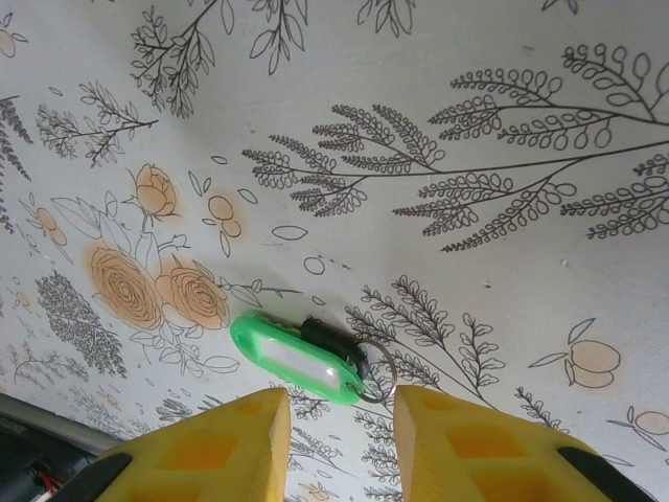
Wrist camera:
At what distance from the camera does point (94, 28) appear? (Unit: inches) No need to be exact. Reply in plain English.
Point (94, 28) sits 4 in from the camera.

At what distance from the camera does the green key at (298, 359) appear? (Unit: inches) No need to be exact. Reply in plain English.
The green key at (298, 359) sits 5 in from the camera.

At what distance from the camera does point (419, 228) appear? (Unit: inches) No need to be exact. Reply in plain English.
Point (419, 228) sits 4 in from the camera.

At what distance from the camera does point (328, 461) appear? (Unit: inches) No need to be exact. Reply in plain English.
Point (328, 461) sits 6 in from the camera.

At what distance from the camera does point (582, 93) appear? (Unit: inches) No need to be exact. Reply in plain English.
Point (582, 93) sits 3 in from the camera.

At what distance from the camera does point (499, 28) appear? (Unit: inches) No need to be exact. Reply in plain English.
Point (499, 28) sits 3 in from the camera.

